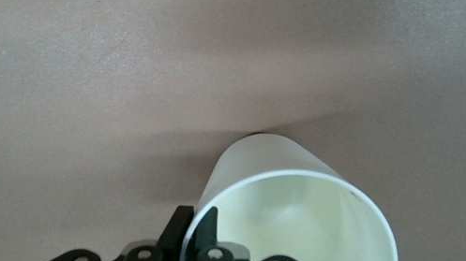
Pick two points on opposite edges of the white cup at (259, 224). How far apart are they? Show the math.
Physical span ≈ 7.8 cm
Endpoints: (188, 228), (386, 219)
Apparent span = sqrt((386 - 188)^2 + (228 - 219)^2) = 198 px
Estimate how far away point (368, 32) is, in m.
0.191
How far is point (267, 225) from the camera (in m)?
0.215
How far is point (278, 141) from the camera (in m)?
0.187
